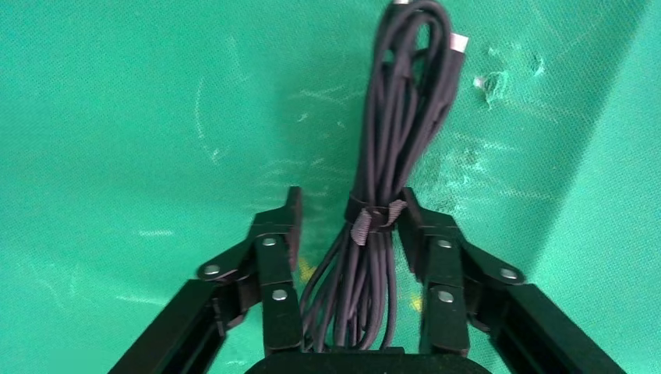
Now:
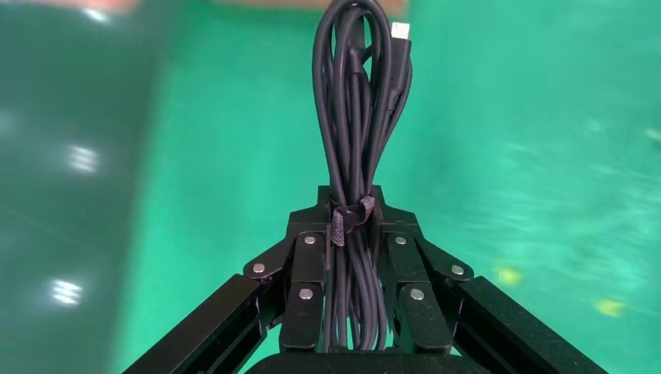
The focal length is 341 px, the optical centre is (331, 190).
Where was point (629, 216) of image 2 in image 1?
[432, 194]
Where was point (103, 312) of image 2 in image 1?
out of view
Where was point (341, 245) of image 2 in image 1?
moved
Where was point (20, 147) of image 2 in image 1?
out of view
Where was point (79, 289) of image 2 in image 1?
out of view
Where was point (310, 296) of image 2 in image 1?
on the gripper
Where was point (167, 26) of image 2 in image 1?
out of view
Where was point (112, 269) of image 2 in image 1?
out of view
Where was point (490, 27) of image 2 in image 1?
out of view
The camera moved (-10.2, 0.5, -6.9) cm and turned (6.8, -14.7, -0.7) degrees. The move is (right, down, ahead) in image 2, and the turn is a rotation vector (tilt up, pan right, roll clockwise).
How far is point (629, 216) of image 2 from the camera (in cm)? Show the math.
Match in image 1: (432, 194)
Lens distortion: small
With the camera's turn undone = (432, 194) rotated by (-6.8, 14.7, 0.7) degrees = (539, 240)
Parallax in x = 539 - 629 = -90 px
Pixels from centre = 539 - 331 = 208 px
Depth = (focal length * move right - pixels from centre * move ahead) / parallax = (341 * (-10.2) - 208 * (-6.9)) / (-90) = (-3478.2 - (-1435.2)) / (-90) = -2043 / (-90) = 22.7 cm
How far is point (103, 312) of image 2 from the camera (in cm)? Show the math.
Match in image 1: out of view, so can't triangulate
Depth: about 37.7 cm
